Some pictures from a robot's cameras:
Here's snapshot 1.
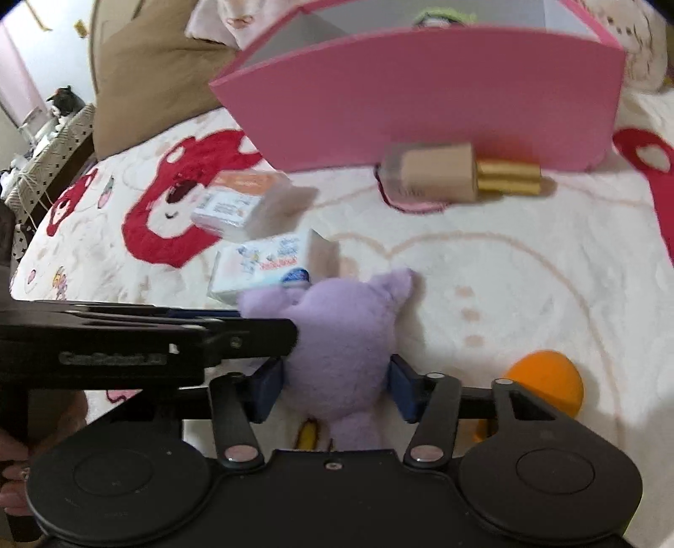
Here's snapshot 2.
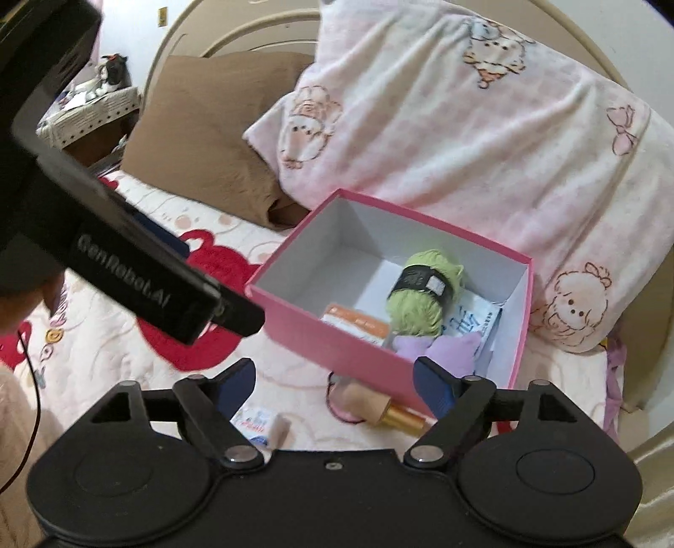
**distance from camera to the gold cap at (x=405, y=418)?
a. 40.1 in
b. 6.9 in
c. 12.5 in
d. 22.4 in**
c.

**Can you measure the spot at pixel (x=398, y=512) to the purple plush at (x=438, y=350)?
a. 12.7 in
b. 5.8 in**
a.

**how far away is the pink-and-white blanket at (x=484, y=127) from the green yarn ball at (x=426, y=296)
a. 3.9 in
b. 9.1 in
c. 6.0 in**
b.

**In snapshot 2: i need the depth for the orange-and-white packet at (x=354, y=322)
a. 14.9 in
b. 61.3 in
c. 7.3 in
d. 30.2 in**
a.

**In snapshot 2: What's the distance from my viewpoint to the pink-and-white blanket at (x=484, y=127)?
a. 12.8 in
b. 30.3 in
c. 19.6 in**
a.

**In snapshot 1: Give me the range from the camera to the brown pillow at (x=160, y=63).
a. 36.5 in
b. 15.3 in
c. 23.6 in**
b.

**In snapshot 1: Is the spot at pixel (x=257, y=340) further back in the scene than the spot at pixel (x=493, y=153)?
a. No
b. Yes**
a.

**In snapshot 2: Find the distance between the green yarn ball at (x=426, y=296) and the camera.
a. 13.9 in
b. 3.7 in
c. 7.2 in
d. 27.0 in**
a.

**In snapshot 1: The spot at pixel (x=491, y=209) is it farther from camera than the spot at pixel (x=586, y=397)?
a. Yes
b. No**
a.

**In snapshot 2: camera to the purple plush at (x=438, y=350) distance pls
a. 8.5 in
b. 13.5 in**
b.

